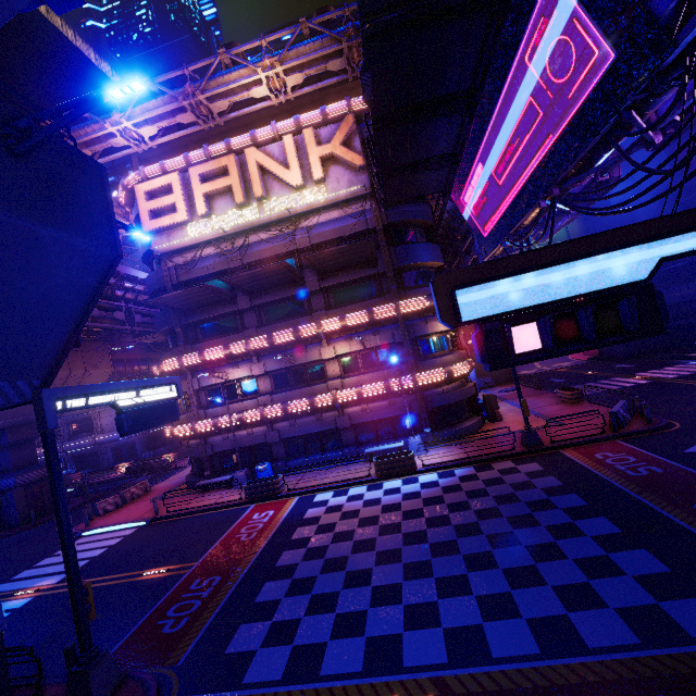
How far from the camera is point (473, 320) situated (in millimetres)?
5398

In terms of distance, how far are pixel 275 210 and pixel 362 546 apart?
20.0m

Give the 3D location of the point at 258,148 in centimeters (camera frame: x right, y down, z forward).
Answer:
(-621, -1382, 2409)

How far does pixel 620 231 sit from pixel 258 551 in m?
15.1

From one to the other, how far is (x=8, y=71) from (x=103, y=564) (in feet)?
280

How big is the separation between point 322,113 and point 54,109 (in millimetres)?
19197

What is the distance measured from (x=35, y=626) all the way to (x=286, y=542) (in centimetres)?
872

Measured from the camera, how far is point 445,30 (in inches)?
428

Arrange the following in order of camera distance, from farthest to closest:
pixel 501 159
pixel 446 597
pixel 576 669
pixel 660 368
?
1. pixel 660 368
2. pixel 501 159
3. pixel 446 597
4. pixel 576 669

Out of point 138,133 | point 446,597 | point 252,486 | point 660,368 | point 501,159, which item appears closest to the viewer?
point 446,597

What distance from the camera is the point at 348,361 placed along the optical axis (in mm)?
23844

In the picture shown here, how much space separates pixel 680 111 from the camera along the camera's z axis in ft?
30.1

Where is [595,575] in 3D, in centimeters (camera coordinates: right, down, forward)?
(607, 559, 853)

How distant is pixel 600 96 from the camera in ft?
28.4

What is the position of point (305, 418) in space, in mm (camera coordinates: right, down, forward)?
(-2903, 4740, 23516)

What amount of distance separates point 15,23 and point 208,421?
79.7 metres

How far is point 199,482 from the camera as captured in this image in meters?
23.5

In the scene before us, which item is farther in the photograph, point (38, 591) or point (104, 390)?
point (38, 591)

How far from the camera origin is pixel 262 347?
23.5m

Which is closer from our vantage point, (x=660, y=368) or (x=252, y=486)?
(x=252, y=486)

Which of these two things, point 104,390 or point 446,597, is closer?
point 446,597

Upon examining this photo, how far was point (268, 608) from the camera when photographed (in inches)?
399

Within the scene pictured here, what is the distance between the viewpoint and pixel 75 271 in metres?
8.95
